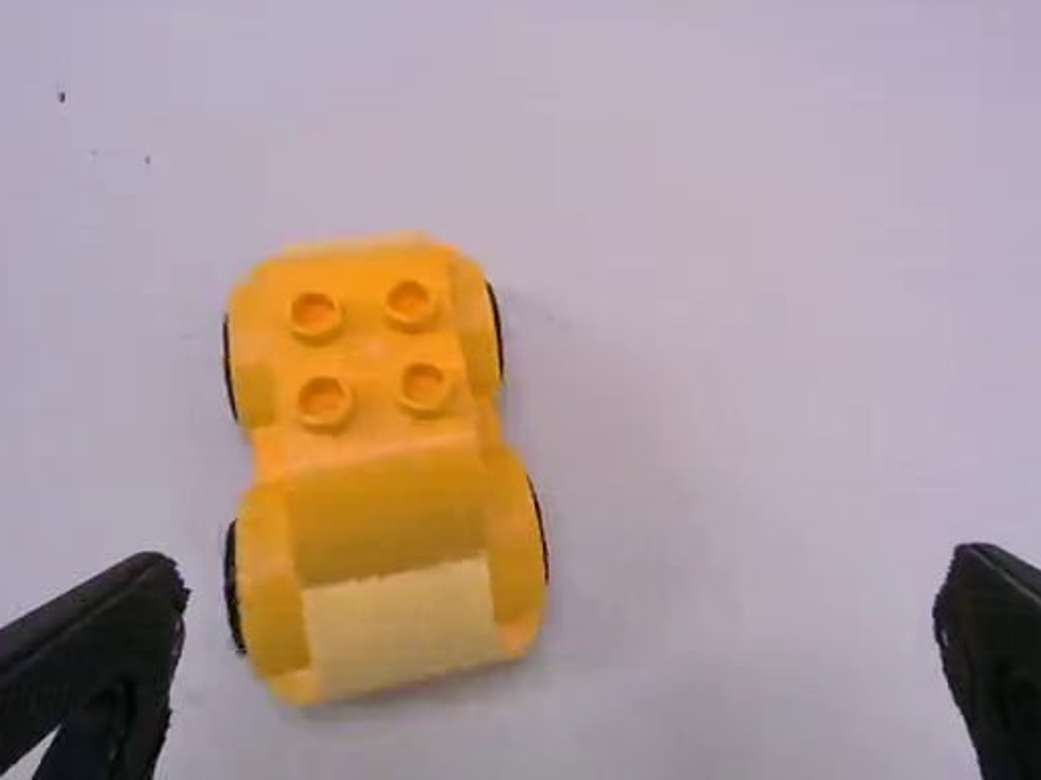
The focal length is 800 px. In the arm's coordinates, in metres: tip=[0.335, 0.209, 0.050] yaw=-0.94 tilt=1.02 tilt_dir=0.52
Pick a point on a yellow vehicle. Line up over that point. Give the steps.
Yellow vehicle: pixel (385, 541)
Going straight down, the gripper lands at: (497, 683)
Gap right in the image ≈ -0.024 m
Gap up in the image ≈ 0.018 m
Image right, in the arm's axes = (cos(yaw), sin(yaw)) = (cos(-0.94), sin(-0.94)) = (0.590, -0.808)
Image up, in the arm's axes = (-sin(yaw), cos(yaw)) = (0.808, 0.590)
Move = gap right × image right + gap up × image up = -0.024 × (0.590, -0.808) + 0.018 × (0.808, 0.590) = (0.000, 0.030) m
Goal = tip + move = (0.335, 0.209) + (0.000, 0.030) = (0.335, 0.239) m
Length of the move = √(0.000² + 0.030²) = 0.030 m
Lined up before the move (within 0.02 m)? 0.030 ≥ 0.02, so no
